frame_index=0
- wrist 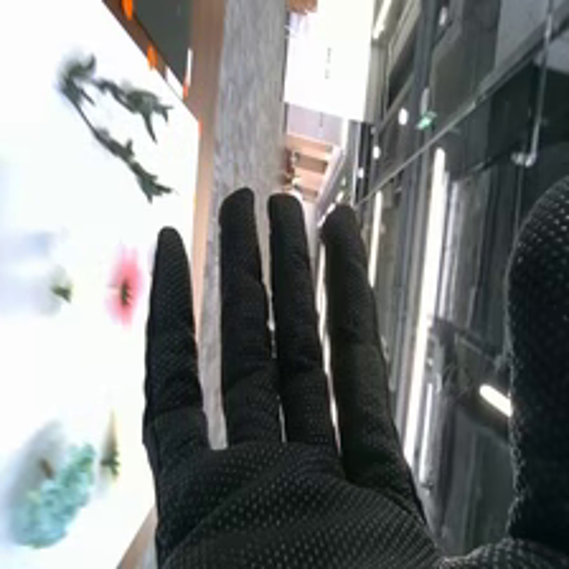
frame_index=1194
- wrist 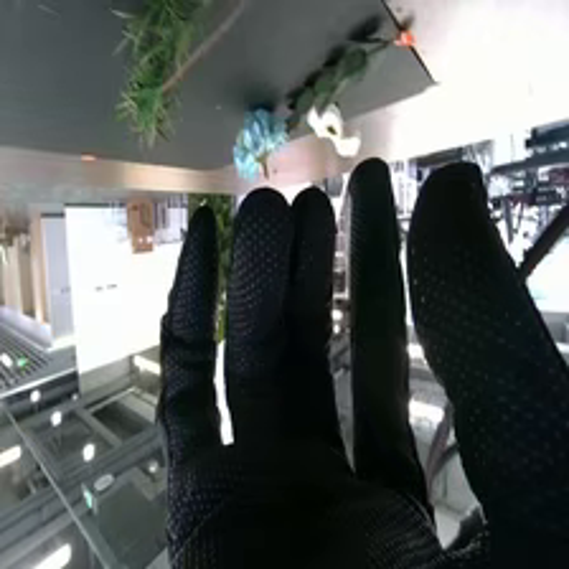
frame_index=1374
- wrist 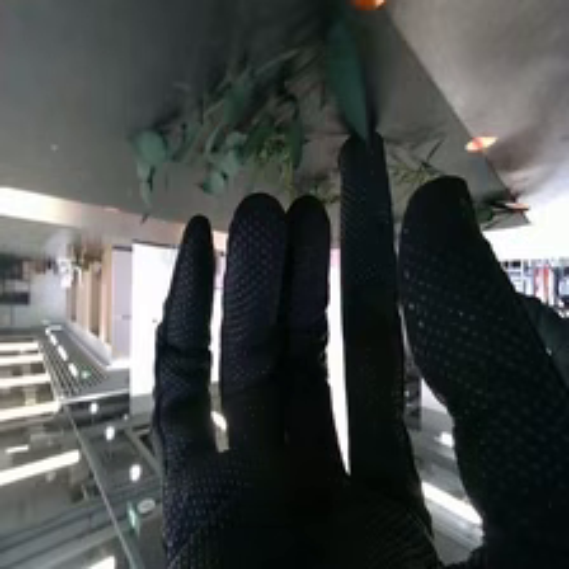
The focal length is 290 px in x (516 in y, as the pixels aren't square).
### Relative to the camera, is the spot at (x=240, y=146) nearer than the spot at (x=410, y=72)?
No

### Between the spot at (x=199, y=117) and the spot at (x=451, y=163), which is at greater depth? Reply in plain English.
The spot at (x=451, y=163) is further.

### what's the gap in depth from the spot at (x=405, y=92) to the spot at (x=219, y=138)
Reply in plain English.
The spot at (x=219, y=138) sits 3.6 cm further back.

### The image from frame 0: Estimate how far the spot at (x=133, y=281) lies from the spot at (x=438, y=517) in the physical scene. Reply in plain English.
I get 357.0 cm.

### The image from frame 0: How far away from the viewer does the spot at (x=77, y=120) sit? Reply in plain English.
20.2 cm or so.

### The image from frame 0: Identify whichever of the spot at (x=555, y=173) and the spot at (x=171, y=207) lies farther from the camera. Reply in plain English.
That would be the spot at (x=555, y=173).

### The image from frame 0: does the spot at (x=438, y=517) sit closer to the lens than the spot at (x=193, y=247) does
No

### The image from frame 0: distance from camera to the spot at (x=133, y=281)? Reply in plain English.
Looks like 27.8 cm.

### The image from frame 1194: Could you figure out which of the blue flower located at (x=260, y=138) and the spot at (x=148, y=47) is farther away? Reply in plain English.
The blue flower located at (x=260, y=138) is more distant.

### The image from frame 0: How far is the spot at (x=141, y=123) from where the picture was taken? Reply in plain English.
The depth is 27.7 cm.

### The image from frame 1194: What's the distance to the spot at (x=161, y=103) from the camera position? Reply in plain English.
About 12.9 cm.

